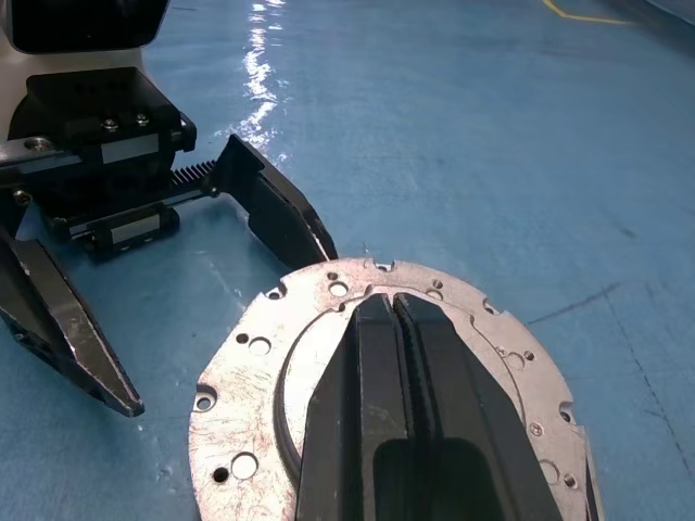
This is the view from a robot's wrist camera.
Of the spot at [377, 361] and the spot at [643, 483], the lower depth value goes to the spot at [377, 361].
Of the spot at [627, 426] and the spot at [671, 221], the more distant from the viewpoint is the spot at [671, 221].
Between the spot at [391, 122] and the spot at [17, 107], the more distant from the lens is the spot at [391, 122].
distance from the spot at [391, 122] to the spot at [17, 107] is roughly 19.4 centimetres
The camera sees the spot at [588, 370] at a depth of 16.8 centimetres.
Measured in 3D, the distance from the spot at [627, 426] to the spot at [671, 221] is 14.5 centimetres.
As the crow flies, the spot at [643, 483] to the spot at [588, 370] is 4.1 centimetres.
